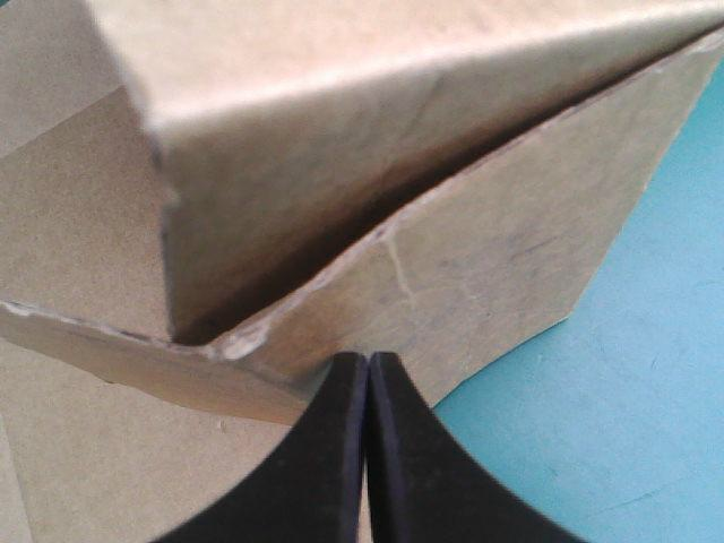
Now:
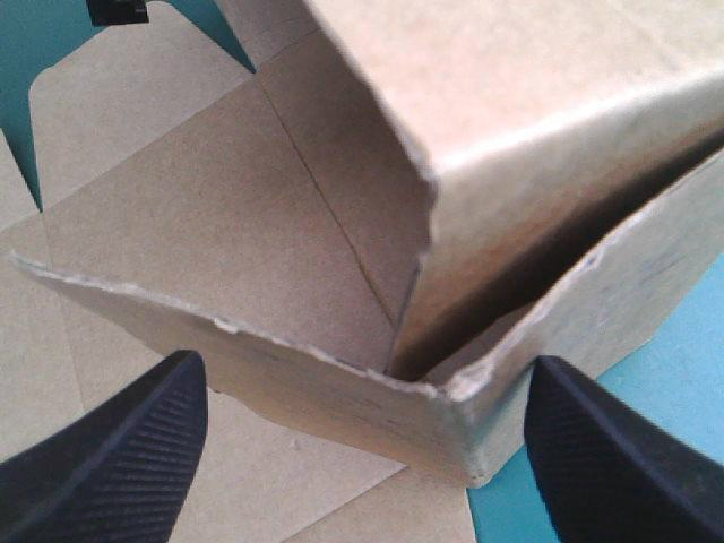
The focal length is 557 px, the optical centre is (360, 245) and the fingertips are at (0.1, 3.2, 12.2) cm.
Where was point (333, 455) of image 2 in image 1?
[260, 435]
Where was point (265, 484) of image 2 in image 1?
[189, 467]
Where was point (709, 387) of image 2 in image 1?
[623, 364]
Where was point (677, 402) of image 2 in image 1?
[592, 378]
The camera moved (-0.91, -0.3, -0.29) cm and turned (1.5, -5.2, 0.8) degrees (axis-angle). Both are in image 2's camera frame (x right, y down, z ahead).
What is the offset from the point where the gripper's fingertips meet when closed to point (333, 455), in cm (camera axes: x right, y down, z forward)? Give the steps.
Same point in image 1: (260, 435)
Lens distortion: small
Corrected for the turn = (260, 435) rotated by (-1.5, 5.2, -0.8) degrees = (314, 450)
Shift in x = 314 - 333 = -19 px
Pixels from centre = 314 - 360 = -46 px
Depth = (focal length * move right - pixels from centre * move ahead) / shift = (557 * (-0.91) - (-46) * (-0.29)) / (-19) = (-506.87 - 13.34) / (-19) = -520.21 / (-19) = 27.4 cm
Right of the camera = (x - centre x) * depth / focal length = (333 - 360) * 27.4 / 557 = -1.3 cm
Down from the camera = (y - centre y) * depth / focal length = (455 - 245) * 27.4 / 557 = 10.3 cm
From the fingertips = (right, down, depth) - fingertips = (-1.3, 10.3, 27.4) - (0.1, 3.2, 12.2) = (-1.4, 7.1, 15.2) cm
If I closed now, would that point be between the fingertips? no
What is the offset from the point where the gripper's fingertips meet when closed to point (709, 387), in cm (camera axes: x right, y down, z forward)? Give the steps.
Same point in image 1: (623, 364)
Lens distortion: small
Corrected for the turn = (623, 364) rotated by (-1.5, 5.2, -0.8) degrees = (692, 381)
Shift in x = 692 - 709 = -17 px
Pixels from centre = 692 - 360 = 332 px
Depth = (focal length * move right - pixels from centre * move ahead) / shift = (557 * (-0.91) - 332 * (-0.29)) / (-17) = (-506.87 - (-96.28)) / (-17) = -410.59 / (-17) = 24.2 cm
Right of the camera: about 15.0 cm
Down from the camera: about 6.1 cm
From the fingertips = (right, down, depth) - fingertips = (15.0, 6.1, 24.2) - (0.1, 3.2, 12.2) = (14.9, 2.9, 12.0) cm
If I closed now, would that point be between the fingertips? no
